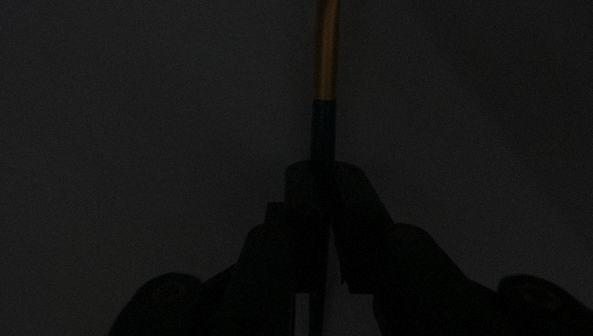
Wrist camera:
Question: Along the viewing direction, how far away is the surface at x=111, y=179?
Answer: 4.6 inches

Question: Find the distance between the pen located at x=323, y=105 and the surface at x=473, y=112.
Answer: 2.4 inches

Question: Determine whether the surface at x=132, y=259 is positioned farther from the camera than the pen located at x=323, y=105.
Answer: yes

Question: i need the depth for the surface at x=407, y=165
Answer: 4.5 inches

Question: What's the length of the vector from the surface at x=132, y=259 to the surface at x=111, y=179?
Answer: 1.4 inches

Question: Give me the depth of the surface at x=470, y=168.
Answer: 4.5 inches

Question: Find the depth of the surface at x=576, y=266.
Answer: 4.9 inches

